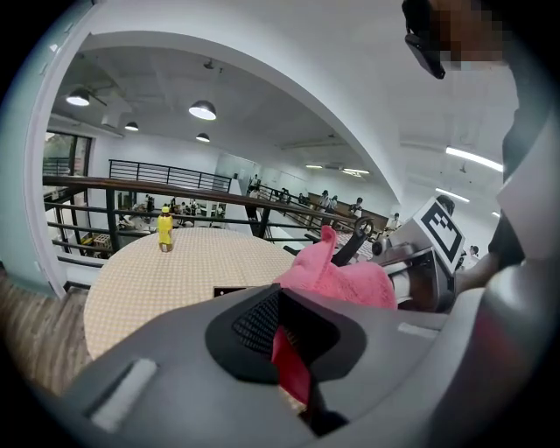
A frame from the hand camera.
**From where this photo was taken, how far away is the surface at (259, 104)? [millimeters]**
About 3956 mm.

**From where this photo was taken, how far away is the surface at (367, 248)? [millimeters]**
About 1870 mm.

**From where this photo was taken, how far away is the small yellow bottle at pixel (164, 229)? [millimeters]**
About 533 mm.

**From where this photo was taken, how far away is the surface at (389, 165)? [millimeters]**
About 3117 mm.

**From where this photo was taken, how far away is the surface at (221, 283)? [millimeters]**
About 535 mm.

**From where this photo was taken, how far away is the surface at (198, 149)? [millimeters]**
About 5811 mm.

